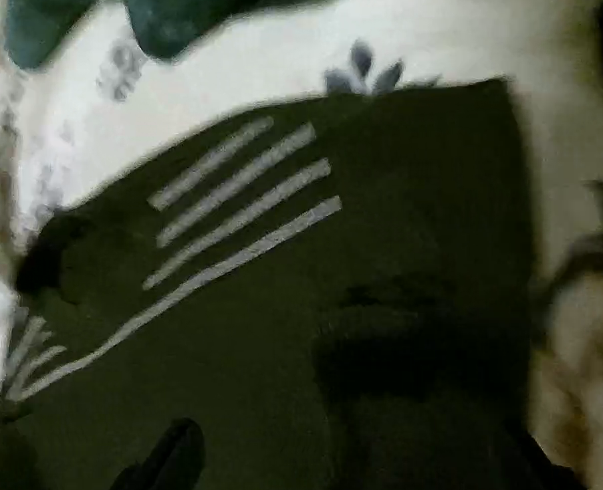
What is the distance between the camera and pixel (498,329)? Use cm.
It's 15.6 cm away.
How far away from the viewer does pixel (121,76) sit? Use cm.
Close to 32.9 cm.
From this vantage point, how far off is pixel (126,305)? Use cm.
Close to 25.1 cm.
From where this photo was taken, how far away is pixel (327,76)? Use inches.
It's about 8.8 in away.
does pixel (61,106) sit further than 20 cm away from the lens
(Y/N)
Y
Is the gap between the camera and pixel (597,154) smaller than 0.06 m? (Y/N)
N
